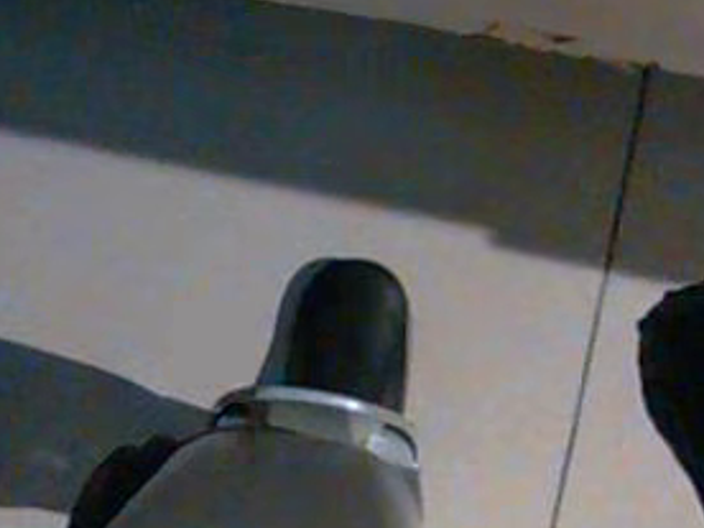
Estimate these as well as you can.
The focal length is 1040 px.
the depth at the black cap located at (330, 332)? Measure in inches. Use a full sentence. By my estimate, the black cap located at (330, 332) is 22.0 inches from the camera.
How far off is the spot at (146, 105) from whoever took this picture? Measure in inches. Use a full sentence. Seen from the camera, the spot at (146, 105) lies at a depth of 24.5 inches.
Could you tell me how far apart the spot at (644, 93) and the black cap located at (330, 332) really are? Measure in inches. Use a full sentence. The 3D distance between the spot at (644, 93) and the black cap located at (330, 332) comes to 8.8 inches.
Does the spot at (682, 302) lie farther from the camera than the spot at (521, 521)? no
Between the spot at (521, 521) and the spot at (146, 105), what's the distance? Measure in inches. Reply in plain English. Straight-line distance, the spot at (521, 521) to the spot at (146, 105): 13.0 inches.
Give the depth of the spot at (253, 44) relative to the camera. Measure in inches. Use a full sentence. The picture puts the spot at (253, 44) at a depth of 23.9 inches.
